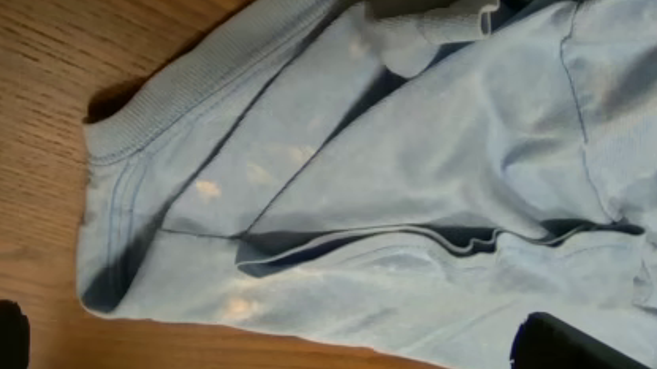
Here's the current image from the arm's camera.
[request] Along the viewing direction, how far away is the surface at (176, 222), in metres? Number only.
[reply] 0.218
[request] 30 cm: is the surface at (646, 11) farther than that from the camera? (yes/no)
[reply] no
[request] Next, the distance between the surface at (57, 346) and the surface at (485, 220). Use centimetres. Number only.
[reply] 22.8
